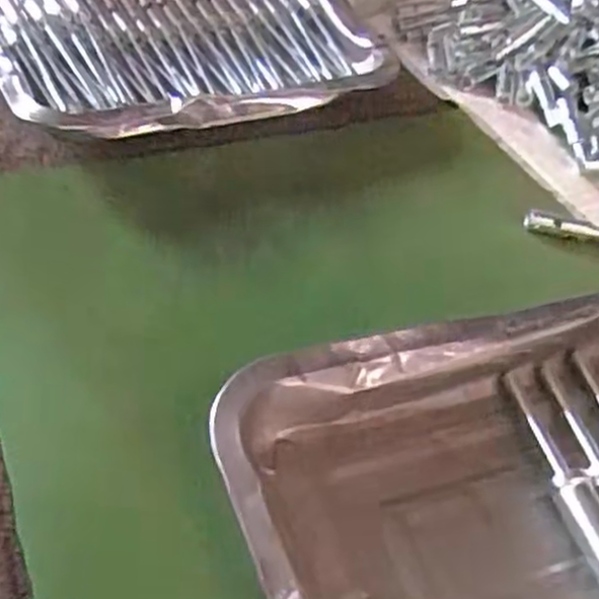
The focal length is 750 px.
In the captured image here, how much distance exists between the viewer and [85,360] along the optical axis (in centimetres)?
36.0

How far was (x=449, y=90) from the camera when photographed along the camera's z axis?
55.1 cm

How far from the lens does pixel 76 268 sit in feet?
1.295

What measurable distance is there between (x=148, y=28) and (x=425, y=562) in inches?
15.53

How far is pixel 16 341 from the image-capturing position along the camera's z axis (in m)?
0.357

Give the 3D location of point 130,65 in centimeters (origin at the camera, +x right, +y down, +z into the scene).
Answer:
(-11.6, -15.7, 50.1)

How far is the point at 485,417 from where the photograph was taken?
1.216ft

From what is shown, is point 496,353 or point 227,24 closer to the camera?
point 496,353

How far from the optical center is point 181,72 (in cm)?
51.7

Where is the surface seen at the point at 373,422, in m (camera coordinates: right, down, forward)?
(0.033, 0.057, 0.353)

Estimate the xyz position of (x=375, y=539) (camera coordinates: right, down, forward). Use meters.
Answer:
(0.030, 0.101, 0.316)

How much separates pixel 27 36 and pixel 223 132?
0.468 feet

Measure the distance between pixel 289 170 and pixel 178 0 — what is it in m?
0.172

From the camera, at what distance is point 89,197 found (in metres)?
0.430

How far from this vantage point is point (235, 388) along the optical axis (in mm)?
313

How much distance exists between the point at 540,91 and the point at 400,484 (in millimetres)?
331

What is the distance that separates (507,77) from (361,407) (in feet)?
1.010

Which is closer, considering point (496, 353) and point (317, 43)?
point (496, 353)

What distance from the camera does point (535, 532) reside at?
344 mm

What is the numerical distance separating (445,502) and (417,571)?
39 mm
